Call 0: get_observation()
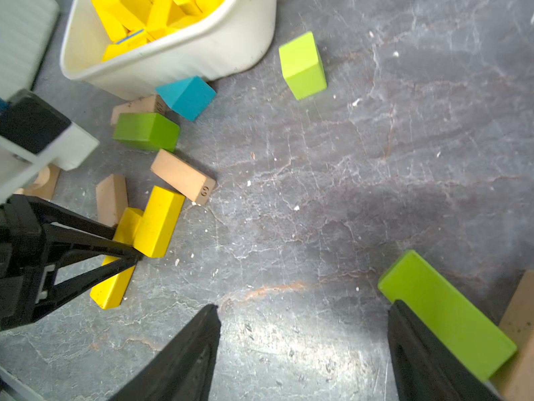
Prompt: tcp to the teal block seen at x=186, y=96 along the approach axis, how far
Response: About 178 mm

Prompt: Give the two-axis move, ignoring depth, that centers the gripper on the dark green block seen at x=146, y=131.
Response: 157 mm to the left; 40 mm up

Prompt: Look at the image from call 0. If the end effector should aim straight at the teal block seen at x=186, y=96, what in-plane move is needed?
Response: 116 mm to the left; 69 mm up

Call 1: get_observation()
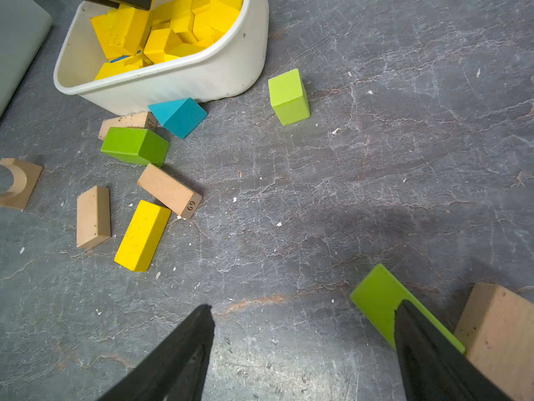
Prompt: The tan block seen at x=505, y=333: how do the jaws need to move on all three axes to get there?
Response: 106 mm to the right; 25 mm down; 12 mm forward

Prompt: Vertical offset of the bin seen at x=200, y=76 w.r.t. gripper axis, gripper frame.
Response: 86 mm up

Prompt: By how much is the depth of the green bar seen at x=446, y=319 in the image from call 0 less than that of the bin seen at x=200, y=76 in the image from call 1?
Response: 101 mm

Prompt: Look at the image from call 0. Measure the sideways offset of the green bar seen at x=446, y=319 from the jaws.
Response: 74 mm to the right

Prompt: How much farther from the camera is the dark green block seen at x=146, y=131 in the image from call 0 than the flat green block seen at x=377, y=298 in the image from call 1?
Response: 88 mm

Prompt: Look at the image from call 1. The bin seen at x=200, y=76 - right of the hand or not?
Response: No

